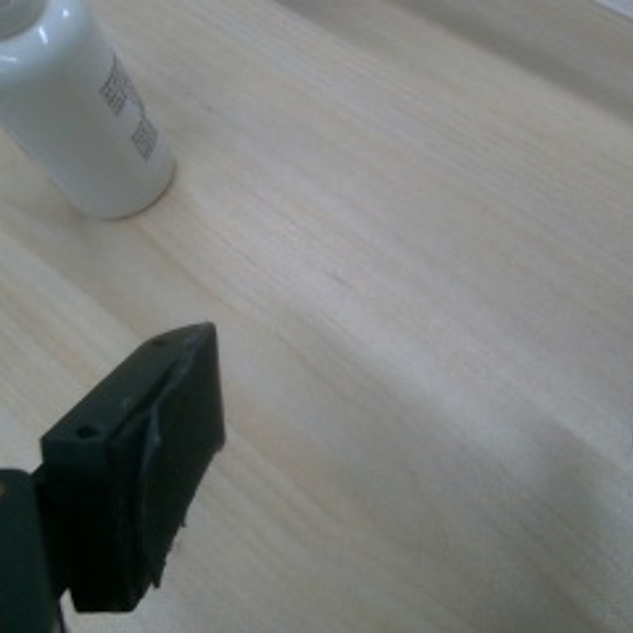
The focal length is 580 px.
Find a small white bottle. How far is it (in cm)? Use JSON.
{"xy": [32, 61], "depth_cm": 11.1}
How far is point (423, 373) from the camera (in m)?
0.133
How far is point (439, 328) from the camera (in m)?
0.137
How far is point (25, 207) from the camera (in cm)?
15.8
